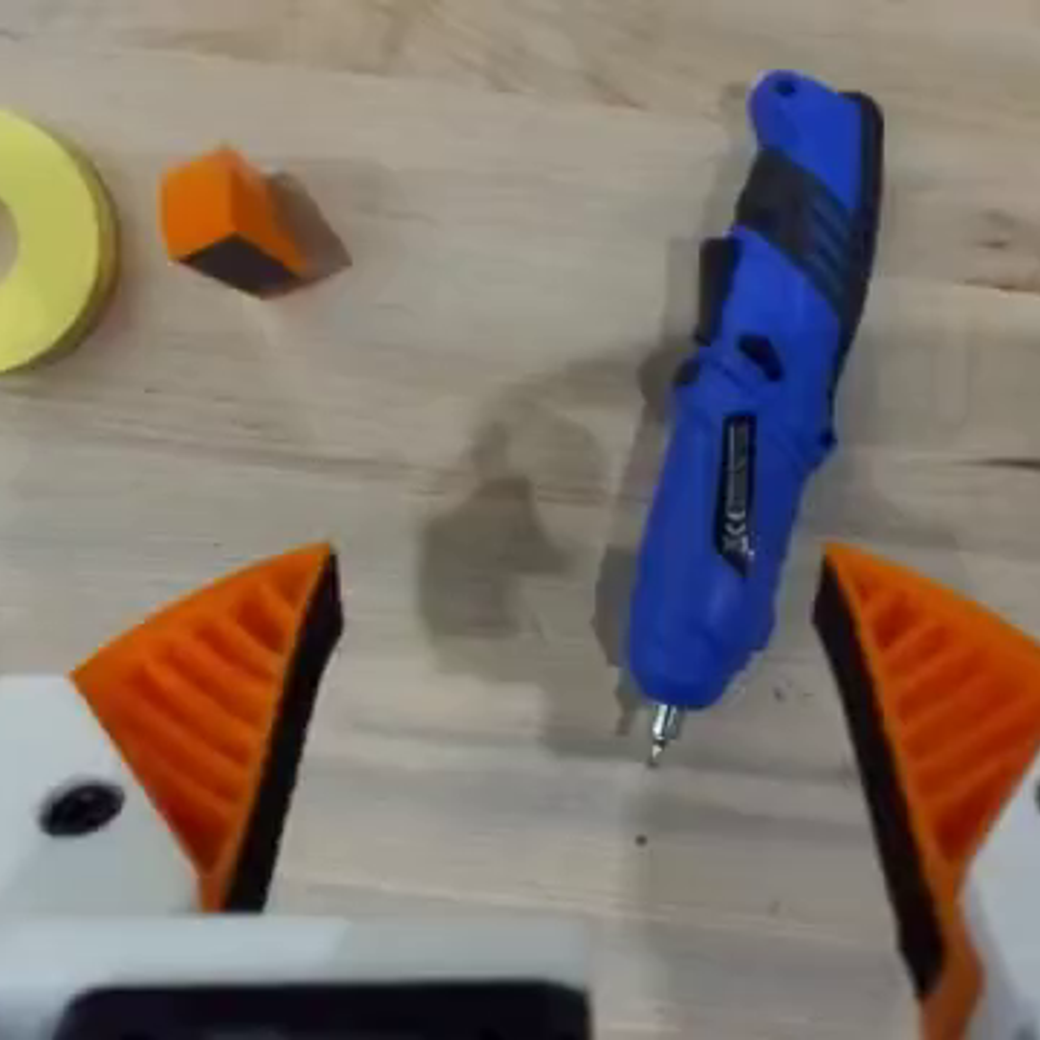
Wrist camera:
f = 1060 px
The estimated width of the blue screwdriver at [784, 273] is 53mm.
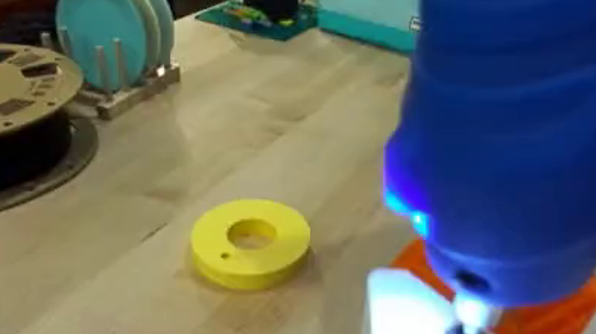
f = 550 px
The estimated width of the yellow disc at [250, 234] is 83mm.
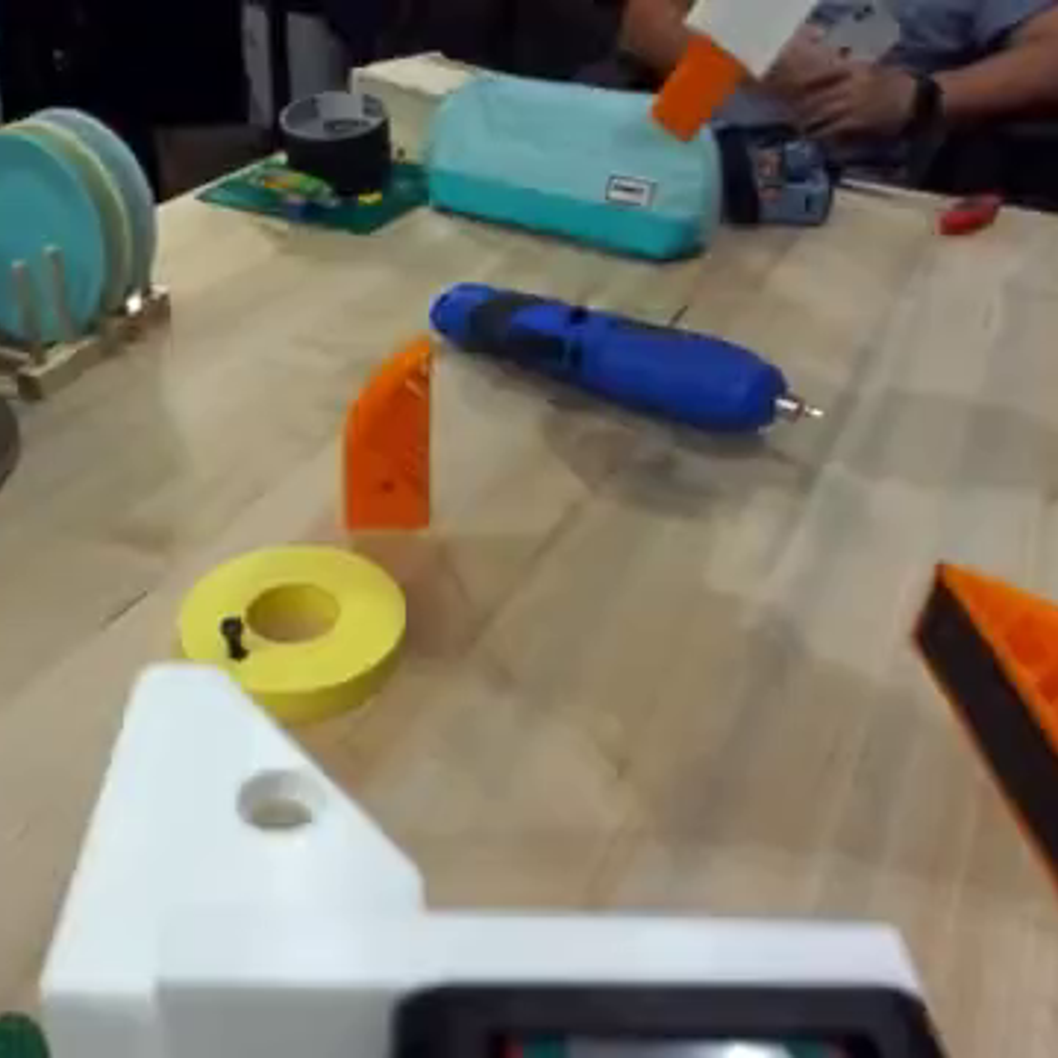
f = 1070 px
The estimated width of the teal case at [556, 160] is 101mm.
